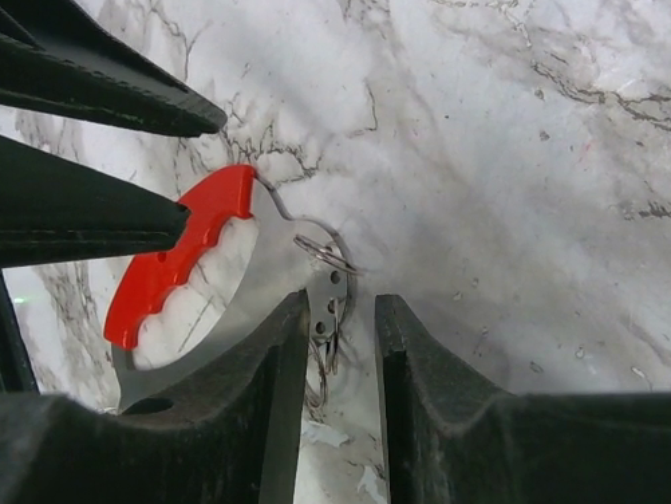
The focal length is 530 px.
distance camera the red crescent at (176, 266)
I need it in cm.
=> 22.0 centimeters.
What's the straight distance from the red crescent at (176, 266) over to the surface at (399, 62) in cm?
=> 12.2 centimeters.
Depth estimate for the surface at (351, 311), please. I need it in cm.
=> 16.7 centimeters.
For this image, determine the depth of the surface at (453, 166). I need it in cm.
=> 14.6 centimeters.
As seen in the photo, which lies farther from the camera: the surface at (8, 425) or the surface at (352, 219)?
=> The surface at (352, 219).
